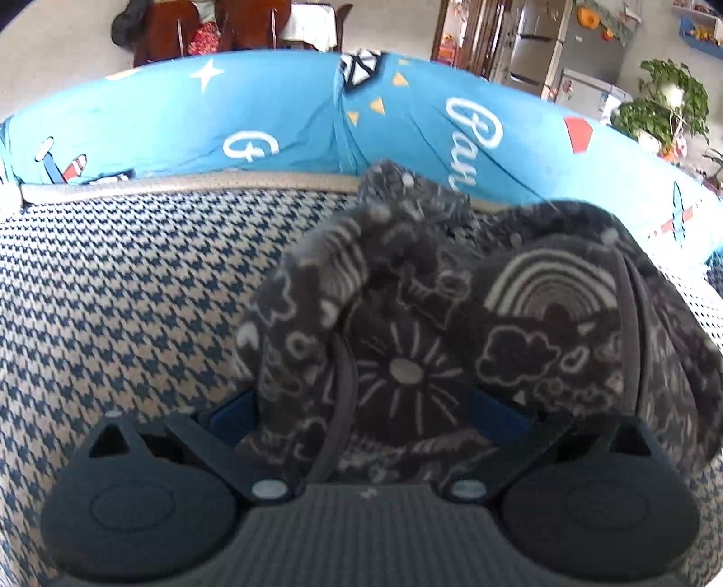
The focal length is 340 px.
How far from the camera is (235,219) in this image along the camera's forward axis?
334 mm

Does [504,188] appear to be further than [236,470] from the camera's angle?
Yes

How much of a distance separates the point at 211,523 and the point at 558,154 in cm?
52.9

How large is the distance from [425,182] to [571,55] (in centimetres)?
221.1

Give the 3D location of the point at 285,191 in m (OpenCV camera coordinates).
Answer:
(-0.102, -0.147, 0.386)

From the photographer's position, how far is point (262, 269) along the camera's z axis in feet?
0.951

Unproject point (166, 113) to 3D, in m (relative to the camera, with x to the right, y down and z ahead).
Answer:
(-0.278, -0.272, 0.341)

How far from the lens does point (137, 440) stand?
66 millimetres

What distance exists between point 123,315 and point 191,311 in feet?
0.230

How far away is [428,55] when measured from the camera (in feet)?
10.031

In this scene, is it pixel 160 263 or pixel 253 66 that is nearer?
pixel 160 263

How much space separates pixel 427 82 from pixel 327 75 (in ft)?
0.410

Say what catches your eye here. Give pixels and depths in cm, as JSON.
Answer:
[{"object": "houndstooth cover", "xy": [113, 294], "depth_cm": 25.2}, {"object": "blue bumper", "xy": [280, 118], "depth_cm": 36.2}]

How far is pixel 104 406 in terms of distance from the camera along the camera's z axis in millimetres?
184

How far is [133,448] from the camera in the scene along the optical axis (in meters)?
0.062

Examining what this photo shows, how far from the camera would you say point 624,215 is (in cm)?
43.2

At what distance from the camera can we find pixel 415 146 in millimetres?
389

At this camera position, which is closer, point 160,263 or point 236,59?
point 160,263
